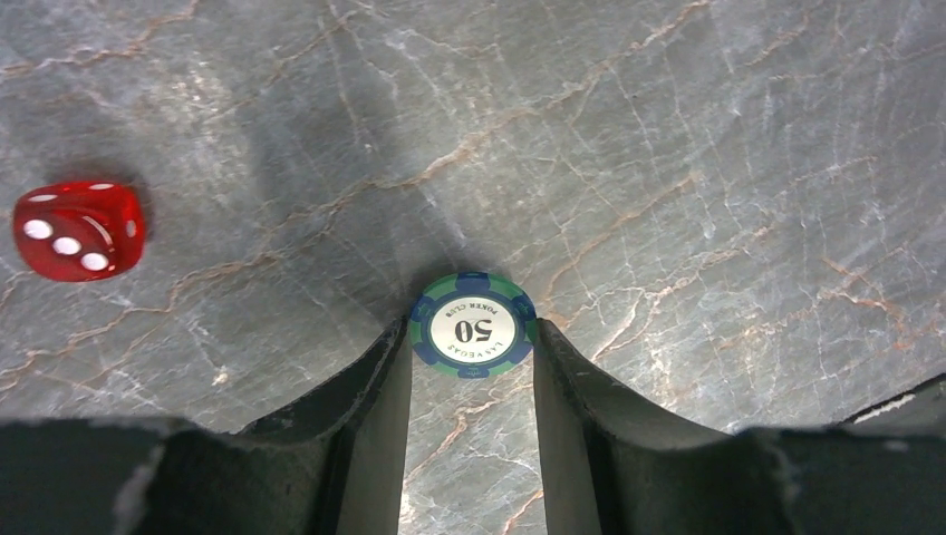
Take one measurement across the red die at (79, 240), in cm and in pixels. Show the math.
Real size ~ 2.2 cm
Edges: (73, 181), (84, 280)
Size in the image = sqrt((84 - 73)**2 + (280 - 181)**2) = 100 px
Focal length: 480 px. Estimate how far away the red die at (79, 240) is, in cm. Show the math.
Depth = focal length * real size / size in the image = 480 * 2.2 / 100 = 10.6 cm
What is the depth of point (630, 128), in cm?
14.4
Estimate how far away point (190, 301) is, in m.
0.13
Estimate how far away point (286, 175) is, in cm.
12.1
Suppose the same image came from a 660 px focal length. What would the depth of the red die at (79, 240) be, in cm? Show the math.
Depth = focal length * real size / size in the image = 660 * 2.2 / 100 = 14.5 cm
